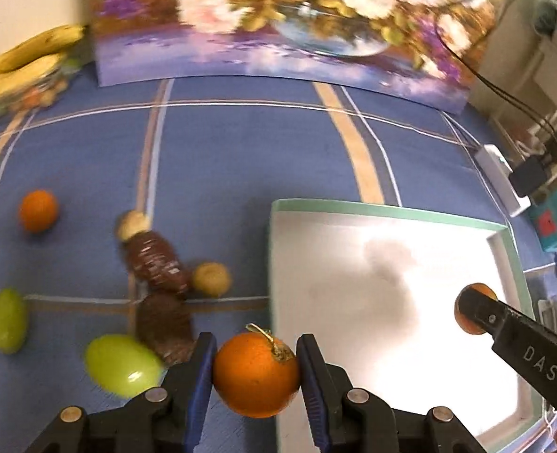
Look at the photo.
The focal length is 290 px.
Query: How far does the surface at (225, 422) lie from the point of view of this shot?
(a) 21.9 centimeters
(b) 15.5 centimeters
Result: b
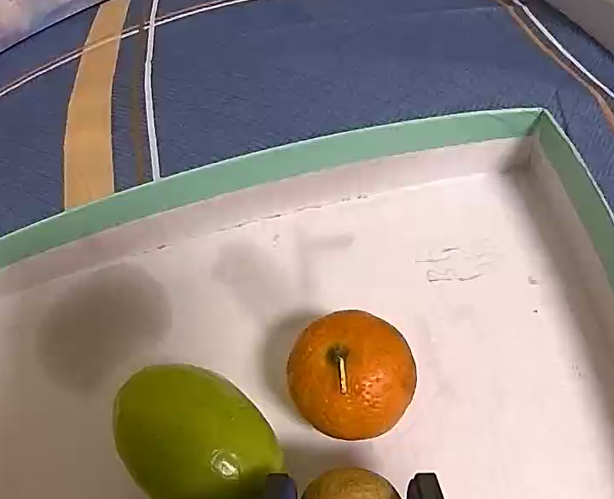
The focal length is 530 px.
Query: How far does the surface at (590, 391) lie from the point of view of this shot?
(a) 26.1 centimeters
(b) 14.0 centimeters
Result: b
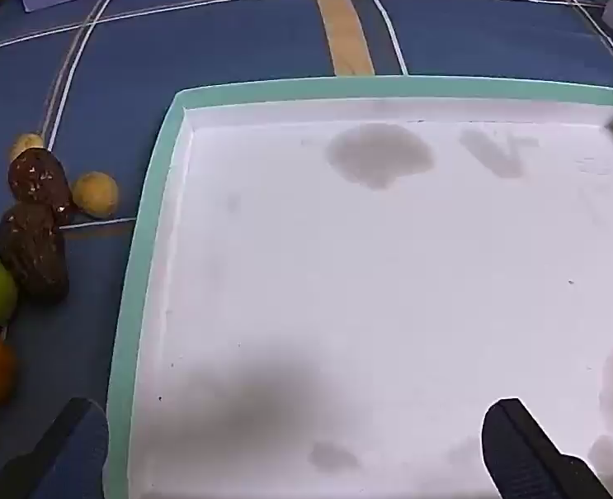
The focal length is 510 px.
Query: How far does the surface at (322, 181) lie from the point of view of this shot?
(a) 50.2 centimeters
(b) 14.2 centimeters
(c) 26.7 centimeters
(d) 94.4 centimeters
Result: c
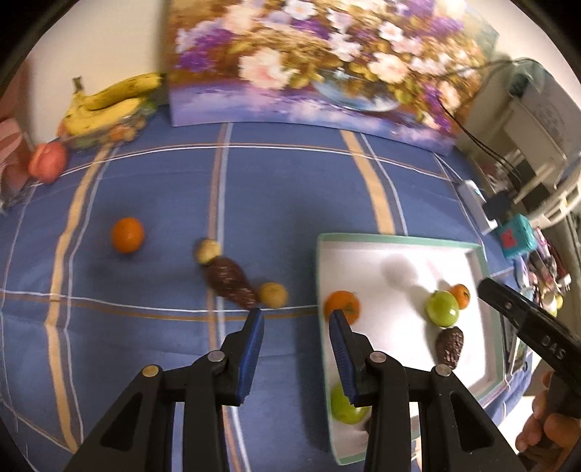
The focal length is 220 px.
Query: How far does the surface at (295, 119) lie from the point of view of this shot?
(a) 32.4 centimeters
(b) 17.0 centimeters
(c) 8.9 centimeters
Result: a
